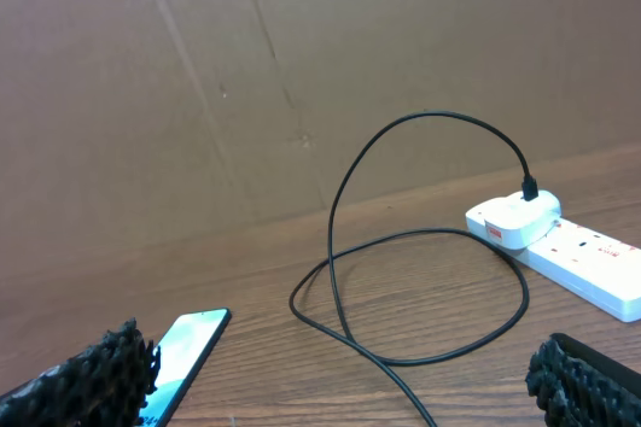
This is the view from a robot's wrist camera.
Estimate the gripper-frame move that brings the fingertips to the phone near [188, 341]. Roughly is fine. 181 millimeters left, 240 millimeters down and 255 millimeters forward.
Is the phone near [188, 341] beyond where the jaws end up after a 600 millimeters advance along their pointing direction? No.
